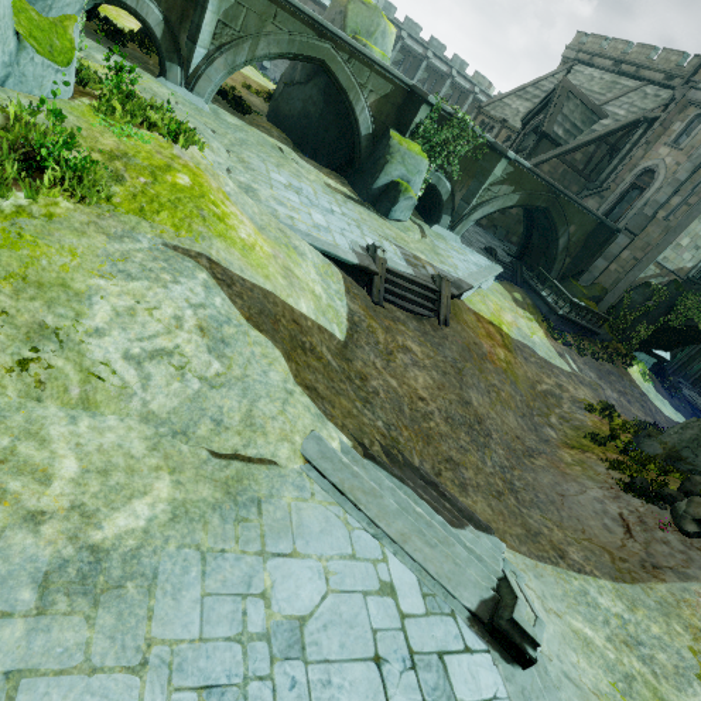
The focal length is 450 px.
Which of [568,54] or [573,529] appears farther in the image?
[568,54]

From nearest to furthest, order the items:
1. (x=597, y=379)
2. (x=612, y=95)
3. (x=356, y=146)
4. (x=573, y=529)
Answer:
(x=573, y=529) → (x=356, y=146) → (x=597, y=379) → (x=612, y=95)

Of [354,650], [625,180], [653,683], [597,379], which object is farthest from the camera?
[625,180]

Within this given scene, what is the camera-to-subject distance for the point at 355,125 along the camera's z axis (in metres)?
21.7

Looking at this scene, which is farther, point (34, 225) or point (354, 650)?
point (34, 225)

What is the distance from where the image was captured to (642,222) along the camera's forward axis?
27853 mm

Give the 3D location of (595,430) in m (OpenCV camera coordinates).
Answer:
(9.60, 3.20, 17.61)

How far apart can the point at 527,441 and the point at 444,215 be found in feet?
48.3

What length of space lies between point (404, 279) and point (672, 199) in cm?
2121

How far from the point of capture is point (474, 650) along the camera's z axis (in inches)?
218

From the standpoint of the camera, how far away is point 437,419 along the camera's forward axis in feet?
38.5

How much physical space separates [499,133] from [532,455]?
34.4m

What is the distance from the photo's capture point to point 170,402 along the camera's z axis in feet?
19.8

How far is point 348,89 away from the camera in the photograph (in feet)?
67.6

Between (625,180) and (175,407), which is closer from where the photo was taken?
(175,407)

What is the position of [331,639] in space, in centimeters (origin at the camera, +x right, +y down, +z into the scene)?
(-21, 319, 473)

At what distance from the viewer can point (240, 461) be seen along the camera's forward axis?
6040mm

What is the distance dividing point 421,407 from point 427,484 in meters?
3.08

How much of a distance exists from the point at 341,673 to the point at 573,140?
37.8 metres

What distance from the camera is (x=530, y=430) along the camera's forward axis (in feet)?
51.6

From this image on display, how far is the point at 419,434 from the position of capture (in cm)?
1073

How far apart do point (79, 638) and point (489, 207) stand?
2603cm

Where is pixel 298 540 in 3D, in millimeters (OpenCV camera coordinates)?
(-653, 2414, 5517)
